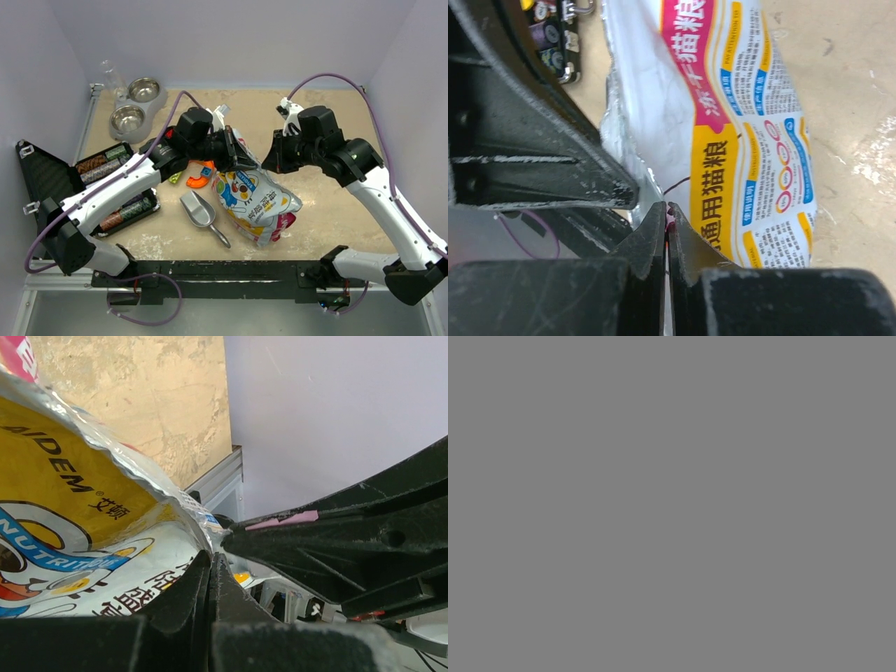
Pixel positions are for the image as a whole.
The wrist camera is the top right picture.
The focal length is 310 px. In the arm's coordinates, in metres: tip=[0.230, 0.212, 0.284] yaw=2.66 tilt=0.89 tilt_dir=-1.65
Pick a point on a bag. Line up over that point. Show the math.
Bag: pixel (731, 126)
Going straight down, the gripper lands at: (697, 213)
Error right in the image ≈ 0.018 m
Error up in the image ≈ 0.054 m
Image right, in the arm's axes = (cos(yaw), sin(yaw)) = (cos(2.66), sin(2.66)) = (-0.886, 0.463)
Image up, in the arm's axes = (-sin(yaw), cos(yaw)) = (-0.463, -0.886)
Move = error right × image right + error up × image up = 0.018 × (-0.886, 0.463) + 0.054 × (-0.463, -0.886) = (-0.041, -0.040) m
Target = tip + move = (0.230, 0.212) + (-0.041, -0.040) = (0.189, 0.172) m
Length of the move = √((-0.041)² + (-0.040)²) = 0.057 m
Lined up already (within 0.02 m)? 0.057 ≥ 0.02, so no
